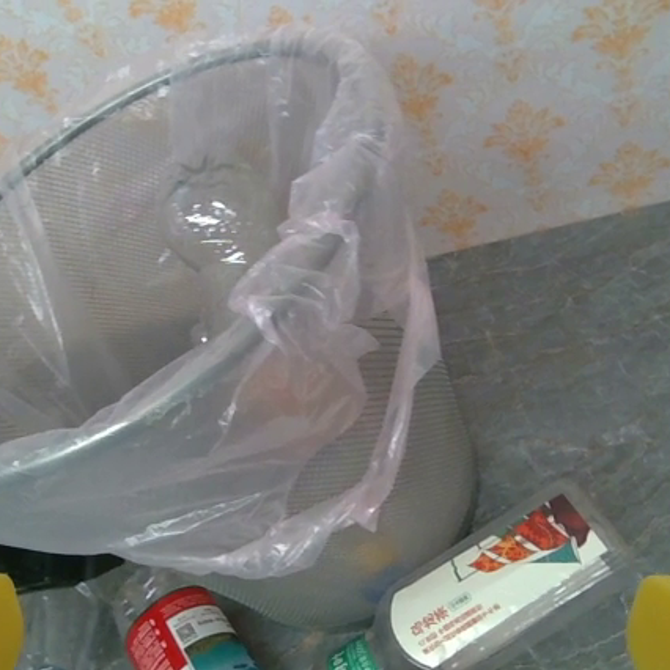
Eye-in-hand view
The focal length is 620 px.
Input: Sweeping your eyes across this photo in one direction, from which side, left or right, should you start so that the red-labelled bottle at (192, 662) is seen before the white-labelled bottle at (505, 584)?
A) right B) left
Output: B) left
Input: To tow the red-labelled bottle at (192, 662) over to the white-labelled bottle at (505, 584), which way should the robot drag it, right or left?
A) right B) left
Output: A) right
